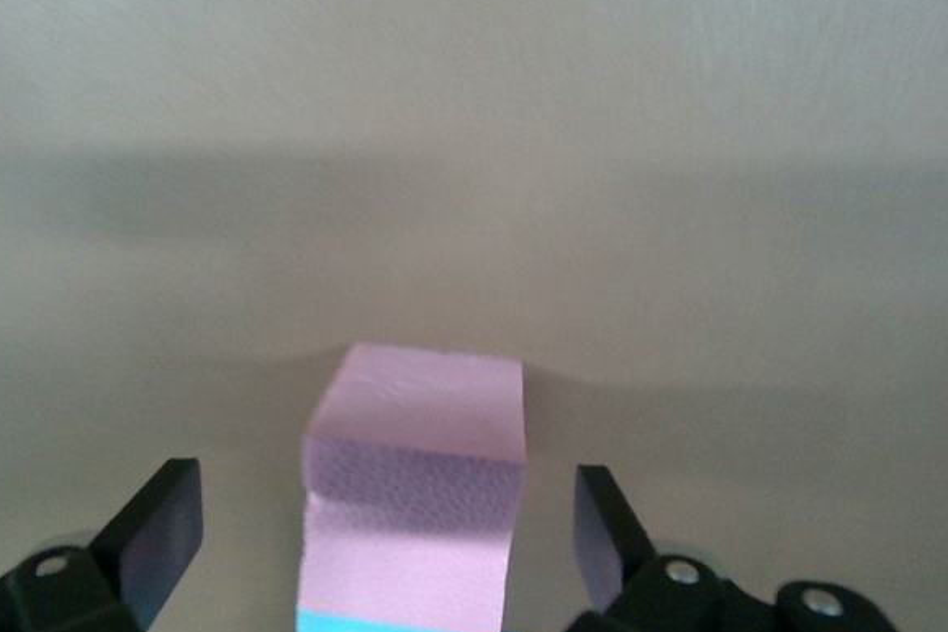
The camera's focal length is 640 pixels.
Input: How far apart are the fingertips and the pink block? (Unit: inches) Reply in plain English.
Output: It measures 0.4in.
